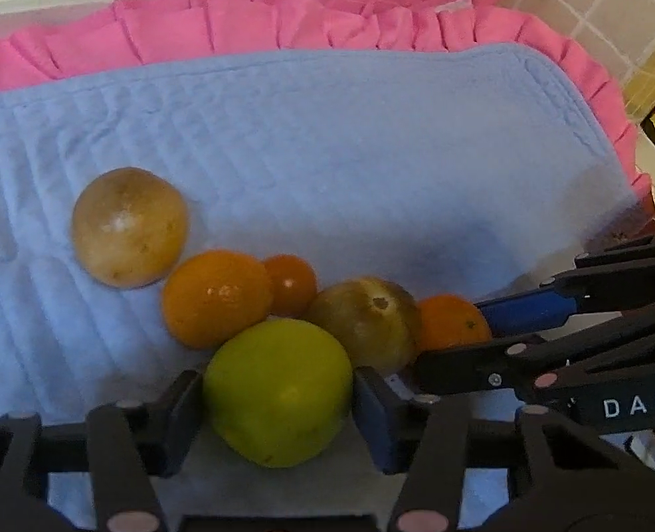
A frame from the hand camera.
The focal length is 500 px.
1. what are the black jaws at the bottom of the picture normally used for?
they're used for grabbing and holding things.
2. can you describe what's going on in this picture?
several round fruits in orange, green and tan shades are on a quilted blue cloth with a ruffled pink edge. black gripper jaws at the bottom are around a yellow-green one, and another black mechanical arm with a blue part reaches in from the right.
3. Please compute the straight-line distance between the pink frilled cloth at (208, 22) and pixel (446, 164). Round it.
Roughly 0.18 m
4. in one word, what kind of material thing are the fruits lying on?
cloth
